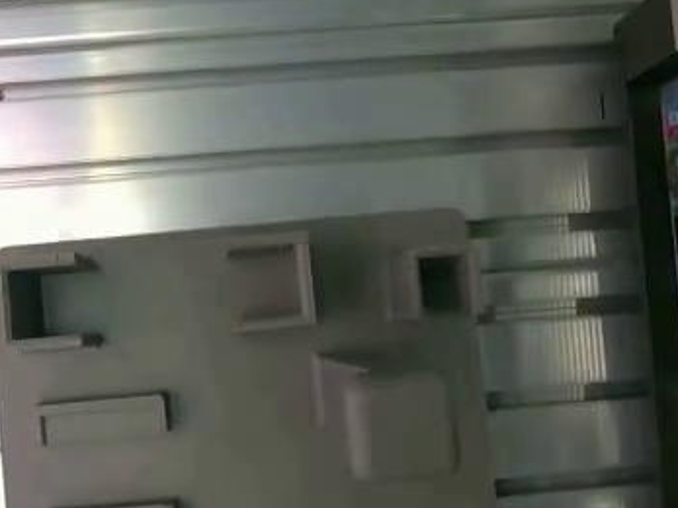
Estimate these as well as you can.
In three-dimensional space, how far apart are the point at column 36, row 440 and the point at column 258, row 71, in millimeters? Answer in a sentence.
The estimated distance from the point at column 258, row 71 to the point at column 36, row 440 is 194 millimeters.

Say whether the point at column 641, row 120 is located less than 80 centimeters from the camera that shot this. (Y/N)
Y

